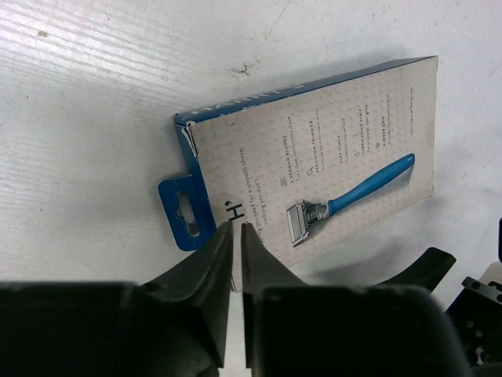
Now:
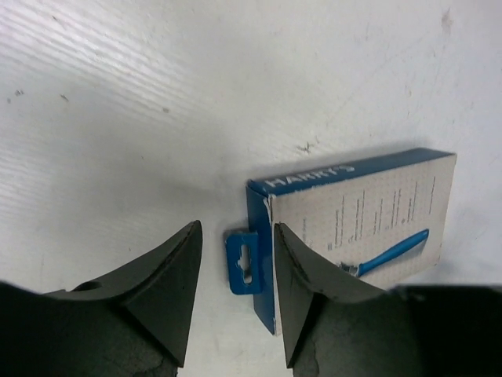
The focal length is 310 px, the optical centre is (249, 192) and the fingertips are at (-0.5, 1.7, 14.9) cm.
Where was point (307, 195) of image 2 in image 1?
[237, 118]
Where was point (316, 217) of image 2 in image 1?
[257, 146]
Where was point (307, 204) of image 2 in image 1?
[241, 131]
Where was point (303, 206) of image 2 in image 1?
[235, 132]
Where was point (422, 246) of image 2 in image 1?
[408, 174]
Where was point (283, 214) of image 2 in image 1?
[210, 144]
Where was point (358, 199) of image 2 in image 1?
[311, 121]
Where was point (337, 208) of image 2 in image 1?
[284, 133]
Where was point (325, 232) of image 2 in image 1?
[274, 164]
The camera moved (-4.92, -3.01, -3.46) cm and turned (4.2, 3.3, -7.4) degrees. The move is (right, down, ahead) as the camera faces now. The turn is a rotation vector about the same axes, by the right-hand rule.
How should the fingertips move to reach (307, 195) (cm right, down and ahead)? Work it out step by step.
Match in image 1: (237, 118)
Lens distortion: small
Corrected for the turn = (237, 118) rotated by (-4.2, -3.3, 7.4) degrees = (227, 139)
Parallax in x = 227 − 307 = -80 px
Pixels from centre = 227 − 249 = -22 px
Depth = (focal length × move right − pixels from centre × move ahead) / parallax = (310 × (-4.92) − (-22) × (-3.46)) / (-80) = (-1525.2 − 76.12) / (-80) = -1601.32 / (-80) = 20.0 cm
Right of the camera = (x − centre x) × depth / focal length = (307 − 249) × 20.0 / 310 = 3.7 cm
Down from the camera = (y − centre y) × depth / focal length = (195 − 192) × 20.0 / 310 = 0.2 cm
Offset = (right, down, depth) − fingertips = (3.7, 0.2, 20.0) − (-0.5, 1.7, 14.9) = (4.2, -1.5, 5.1) cm
Is that point where the fingertips would close? no
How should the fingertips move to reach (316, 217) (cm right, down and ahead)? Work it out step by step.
Match in image 1: (257, 146)
Lens distortion: small
Corrected for the turn = (257, 146) rotated by (-4.2, -3.3, 7.4) degrees = (244, 169)
Parallax in x = 244 − 316 = -72 px
Pixels from centre = 244 − 249 = -5 px
Depth = (focal length × move right − pixels from centre × move ahead) / parallax = (310 × (-4.92) − (-5) × (-3.46)) / (-72) = (-1525.2 − 17.3) / (-72) = -1542.5 / (-72) = 21.4 cm
Right of the camera = (x − centre x) × depth / focal length = (316 − 249) × 21.4 / 310 = 4.6 cm
Down from the camera = (y − centre y) × depth / focal length = (217 − 192) × 21.4 / 310 = 1.7 cm
Offset = (right, down, depth) − fingertips = (4.6, 1.7, 21.4) − (-0.5, 1.7, 14.9) = (5.1, 0.0, 6.5) cm
Is that point where the fingertips would close? no
